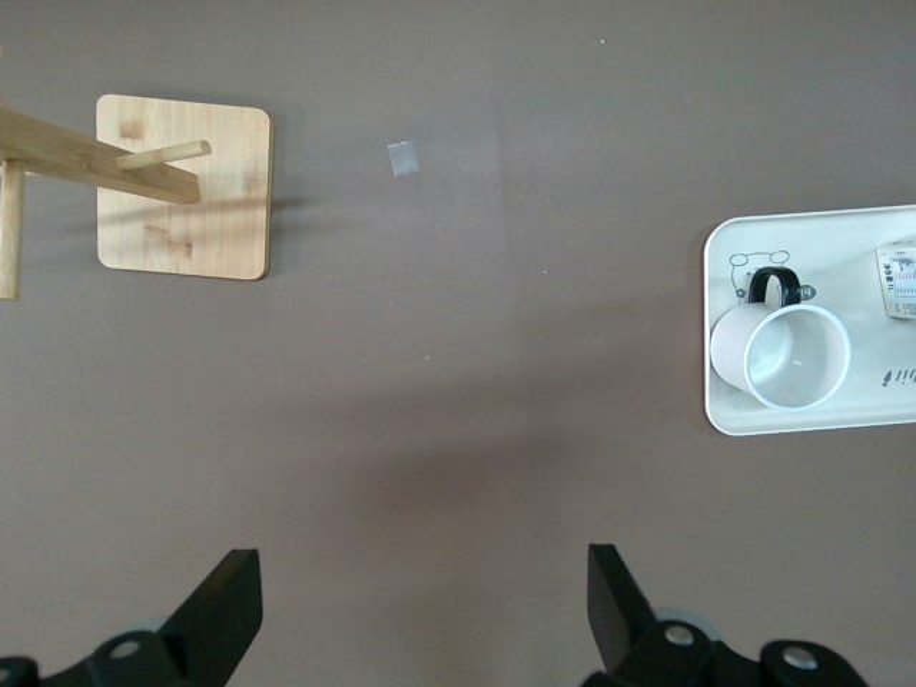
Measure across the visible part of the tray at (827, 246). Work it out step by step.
Physical span ~ 21.9 cm
Opposite edges: (810, 213), (810, 430)
Apparent span = 430 - 213 = 217 px
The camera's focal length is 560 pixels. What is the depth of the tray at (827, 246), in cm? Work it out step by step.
Distance = focal length * physical span / apparent span = 560 * 21.9 / 217 = 56.5 cm
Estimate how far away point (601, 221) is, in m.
0.537
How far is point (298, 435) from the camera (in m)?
0.565
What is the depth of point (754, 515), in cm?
58.5
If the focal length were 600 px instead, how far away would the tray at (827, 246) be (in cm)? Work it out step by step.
Distance = focal length * physical span / apparent span = 600 * 21.9 / 217 = 60.6 cm
